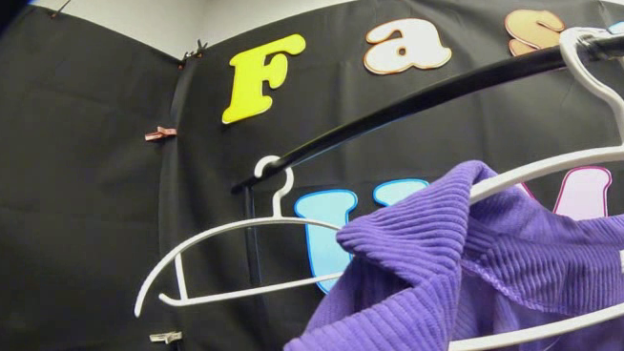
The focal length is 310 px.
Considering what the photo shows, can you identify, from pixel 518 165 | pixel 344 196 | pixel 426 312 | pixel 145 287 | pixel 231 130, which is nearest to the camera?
pixel 426 312

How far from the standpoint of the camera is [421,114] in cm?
69.4

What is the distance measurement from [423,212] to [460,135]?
61.4 centimetres

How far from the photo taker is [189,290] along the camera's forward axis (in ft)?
2.877

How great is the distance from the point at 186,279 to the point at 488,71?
1.001 m

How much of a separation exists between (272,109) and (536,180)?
2.401 feet

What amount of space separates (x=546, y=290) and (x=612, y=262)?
53 millimetres

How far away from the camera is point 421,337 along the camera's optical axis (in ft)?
0.262

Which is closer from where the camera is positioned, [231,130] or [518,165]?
[518,165]

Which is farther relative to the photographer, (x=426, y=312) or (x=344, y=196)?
(x=344, y=196)

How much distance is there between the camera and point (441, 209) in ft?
0.369

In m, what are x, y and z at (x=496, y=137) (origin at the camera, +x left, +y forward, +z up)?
(-0.409, 0.601, 0.115)

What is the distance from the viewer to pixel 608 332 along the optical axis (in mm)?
101

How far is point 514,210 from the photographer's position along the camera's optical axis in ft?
0.461

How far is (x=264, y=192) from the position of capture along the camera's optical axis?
829 millimetres

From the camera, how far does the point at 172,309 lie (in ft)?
2.816

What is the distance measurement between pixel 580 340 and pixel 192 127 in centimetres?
113.5

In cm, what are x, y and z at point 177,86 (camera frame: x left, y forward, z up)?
(56.8, 112.8, 42.8)

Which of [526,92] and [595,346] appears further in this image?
[526,92]

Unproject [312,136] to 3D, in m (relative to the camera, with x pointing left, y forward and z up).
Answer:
(0.002, 0.806, 0.116)

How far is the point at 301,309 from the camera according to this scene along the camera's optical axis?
2.361 feet

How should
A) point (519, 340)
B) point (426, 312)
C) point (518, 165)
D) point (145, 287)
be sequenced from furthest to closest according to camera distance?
point (518, 165) > point (145, 287) > point (519, 340) > point (426, 312)

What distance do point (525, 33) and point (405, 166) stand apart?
579 millimetres
